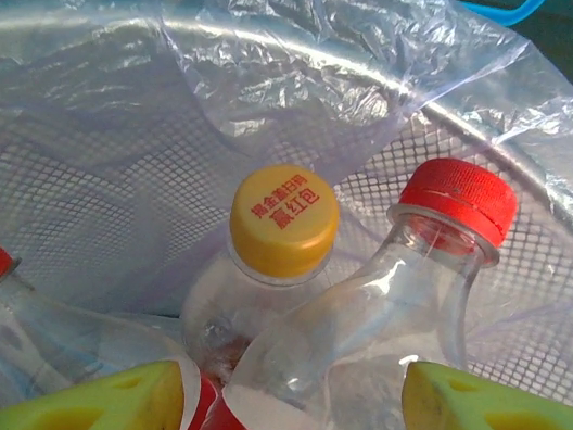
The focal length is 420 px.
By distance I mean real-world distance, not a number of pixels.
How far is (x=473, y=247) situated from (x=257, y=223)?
0.060 metres

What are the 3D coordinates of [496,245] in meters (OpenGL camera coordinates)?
(0.058, -0.009, -0.116)

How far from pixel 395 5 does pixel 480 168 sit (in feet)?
0.152

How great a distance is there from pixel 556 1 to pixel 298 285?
398 millimetres

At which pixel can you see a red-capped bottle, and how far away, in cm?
(363, 318), 10.9 cm

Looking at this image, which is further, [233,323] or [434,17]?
[233,323]

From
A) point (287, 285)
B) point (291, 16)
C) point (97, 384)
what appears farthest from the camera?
point (287, 285)

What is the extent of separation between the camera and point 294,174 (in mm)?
115

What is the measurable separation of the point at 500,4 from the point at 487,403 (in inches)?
15.52

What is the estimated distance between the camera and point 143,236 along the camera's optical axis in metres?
0.175

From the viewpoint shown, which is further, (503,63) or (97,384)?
(503,63)

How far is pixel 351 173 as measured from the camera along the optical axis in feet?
0.437

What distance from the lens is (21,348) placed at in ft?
0.360

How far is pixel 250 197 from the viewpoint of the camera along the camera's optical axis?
0.365 ft

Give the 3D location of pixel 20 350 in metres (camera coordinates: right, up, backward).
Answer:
(-0.071, -0.036, -0.110)

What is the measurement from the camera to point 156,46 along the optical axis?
0.319 feet

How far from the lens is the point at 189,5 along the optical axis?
9.5cm

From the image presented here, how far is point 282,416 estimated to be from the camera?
97 mm
